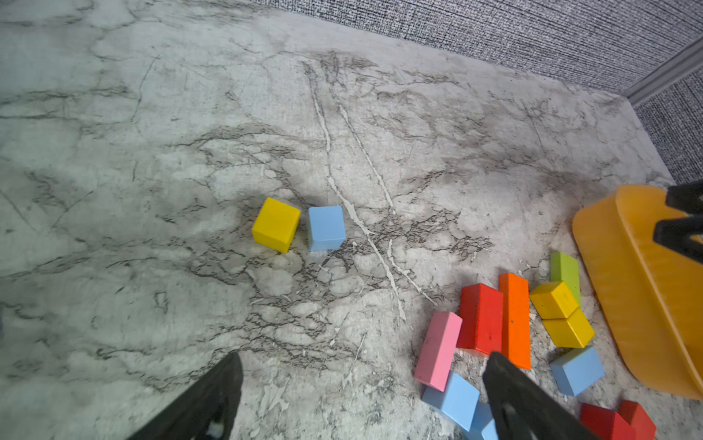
Input: so is the yellow cube near (274, 226) within 0.07m of the fingertips in a straight line or what?
Output: No
Input: For the yellow cube near (274, 226), the stationary target, which direction must the matte blue cube near (455, 402) be moved horizontally in the image?
Output: left
Input: In the image, to move the matte blue cube near (455, 402) to the red block near (482, 300), is the direction down or up?
Output: up
Input: Would a person carrying the red block near (482, 300) over to the yellow cube near (274, 226) have to move it toward the right or the left side of the photo?
Output: left
Input: With a forward move of 0.08m, do the fingertips end up short of where they'd be level with the red block near (482, 300)?
Output: Yes
